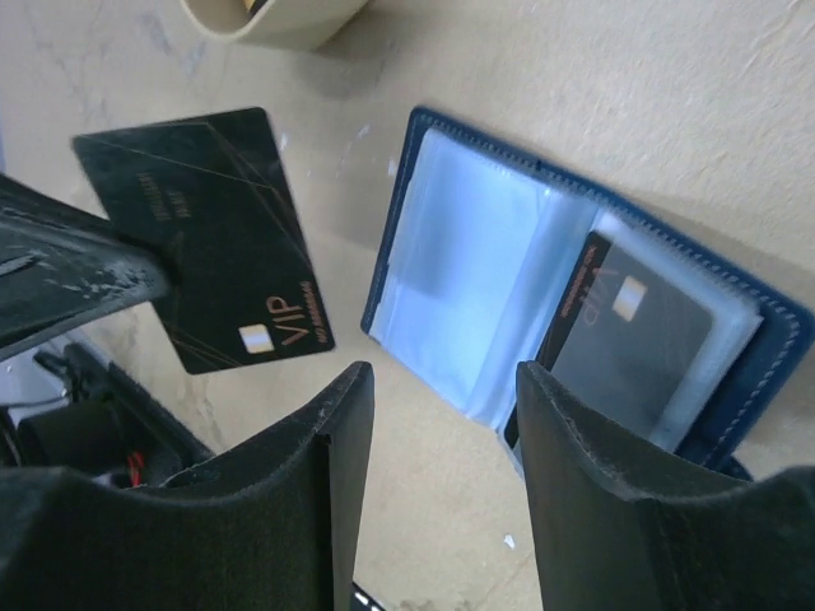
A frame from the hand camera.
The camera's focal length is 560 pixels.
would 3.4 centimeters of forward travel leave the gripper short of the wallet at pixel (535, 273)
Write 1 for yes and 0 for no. 1
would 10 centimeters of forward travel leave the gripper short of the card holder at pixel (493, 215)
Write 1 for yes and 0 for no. 0
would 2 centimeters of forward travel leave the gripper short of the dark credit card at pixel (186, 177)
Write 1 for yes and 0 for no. 1
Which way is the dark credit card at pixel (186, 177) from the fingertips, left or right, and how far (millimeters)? left by 73
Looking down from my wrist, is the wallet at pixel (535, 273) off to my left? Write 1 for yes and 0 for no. 0
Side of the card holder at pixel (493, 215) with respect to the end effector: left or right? right
